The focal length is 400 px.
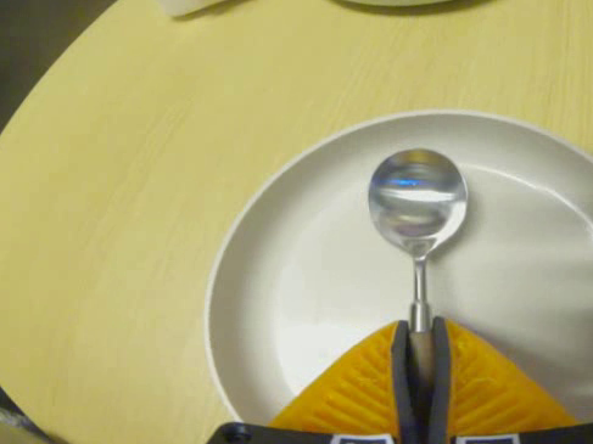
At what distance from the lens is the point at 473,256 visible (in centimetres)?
17.4

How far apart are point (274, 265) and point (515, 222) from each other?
4.77 inches

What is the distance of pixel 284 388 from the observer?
0.577ft

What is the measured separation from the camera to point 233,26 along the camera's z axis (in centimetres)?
33.1

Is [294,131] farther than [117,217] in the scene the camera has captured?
No

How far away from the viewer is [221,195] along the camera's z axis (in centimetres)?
25.1

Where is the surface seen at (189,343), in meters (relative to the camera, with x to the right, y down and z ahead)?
(-0.067, 0.080, 0.218)

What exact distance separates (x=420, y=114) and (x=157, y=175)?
0.192 meters

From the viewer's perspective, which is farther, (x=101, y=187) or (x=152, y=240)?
(x=101, y=187)

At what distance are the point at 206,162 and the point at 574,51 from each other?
0.901 ft

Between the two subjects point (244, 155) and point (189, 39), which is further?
point (189, 39)

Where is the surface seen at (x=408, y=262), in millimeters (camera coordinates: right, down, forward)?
(52, 22, 183)

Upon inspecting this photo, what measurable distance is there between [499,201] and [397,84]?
0.389 feet

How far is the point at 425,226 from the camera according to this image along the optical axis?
16.8 cm

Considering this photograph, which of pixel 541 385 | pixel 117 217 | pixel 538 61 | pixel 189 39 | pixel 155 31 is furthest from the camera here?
pixel 155 31

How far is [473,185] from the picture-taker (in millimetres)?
185

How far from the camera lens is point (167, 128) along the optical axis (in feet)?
0.979

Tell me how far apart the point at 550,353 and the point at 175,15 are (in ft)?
1.489

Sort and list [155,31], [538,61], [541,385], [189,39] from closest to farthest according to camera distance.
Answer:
[541,385] → [538,61] → [189,39] → [155,31]

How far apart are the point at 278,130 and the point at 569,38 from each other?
226 mm

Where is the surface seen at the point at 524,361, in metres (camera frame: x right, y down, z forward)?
(0.094, 0.076, 0.147)

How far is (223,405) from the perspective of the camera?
0.198 m

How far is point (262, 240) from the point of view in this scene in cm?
19.9
